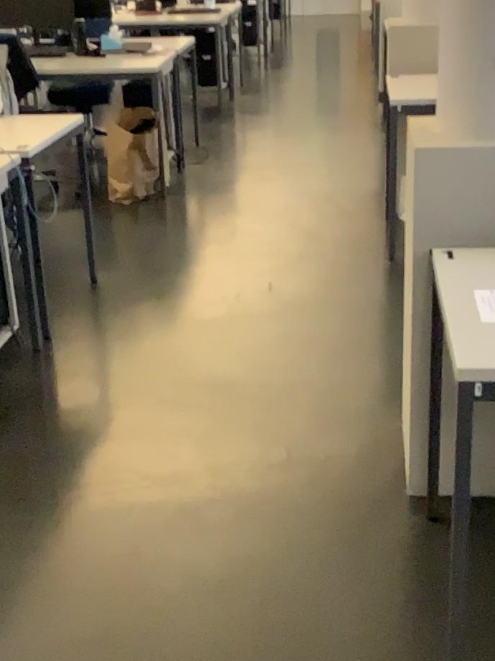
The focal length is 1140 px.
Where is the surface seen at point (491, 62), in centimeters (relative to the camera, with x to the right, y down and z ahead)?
(60, -66, 282)

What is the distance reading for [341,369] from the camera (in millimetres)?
4052

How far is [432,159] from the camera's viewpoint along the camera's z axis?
2.83 m

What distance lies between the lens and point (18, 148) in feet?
14.2

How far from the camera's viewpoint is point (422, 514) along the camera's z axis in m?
2.95

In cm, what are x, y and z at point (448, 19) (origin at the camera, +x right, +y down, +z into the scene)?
(50, -76, 282)

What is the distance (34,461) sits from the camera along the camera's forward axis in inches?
135

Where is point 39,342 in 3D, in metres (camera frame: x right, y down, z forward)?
(-0.77, 0.05, 4.26)

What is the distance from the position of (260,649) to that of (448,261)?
0.98 m

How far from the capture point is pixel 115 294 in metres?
5.02

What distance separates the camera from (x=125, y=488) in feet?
10.7

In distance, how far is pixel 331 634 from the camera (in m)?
2.53

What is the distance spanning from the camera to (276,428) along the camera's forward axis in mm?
3600
